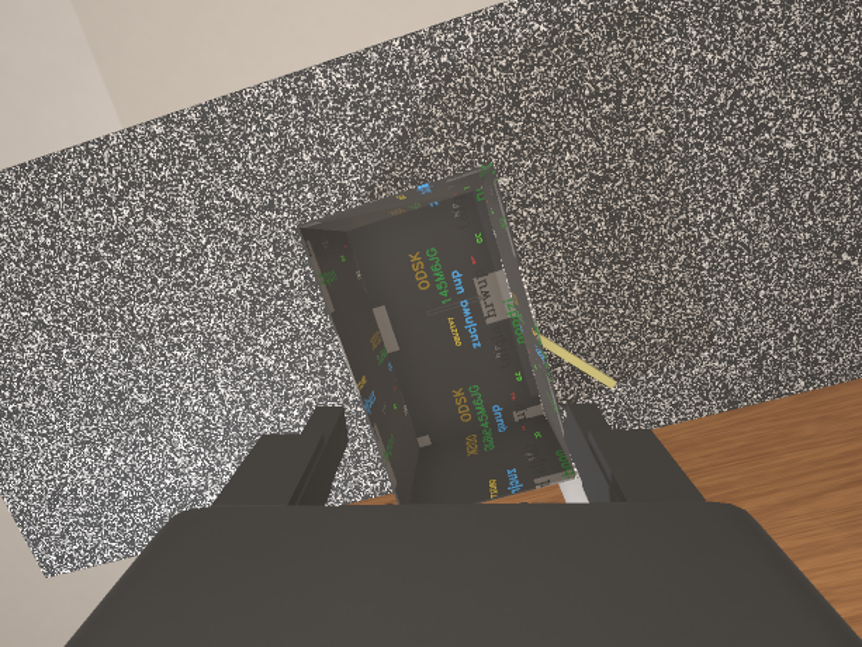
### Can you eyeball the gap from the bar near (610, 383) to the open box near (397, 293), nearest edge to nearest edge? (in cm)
0.7 centimetres

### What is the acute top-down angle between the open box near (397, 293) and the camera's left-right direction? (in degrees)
72 deg

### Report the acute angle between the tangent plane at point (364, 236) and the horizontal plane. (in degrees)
0 deg

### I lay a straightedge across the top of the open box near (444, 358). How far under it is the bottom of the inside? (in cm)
13.0 centimetres

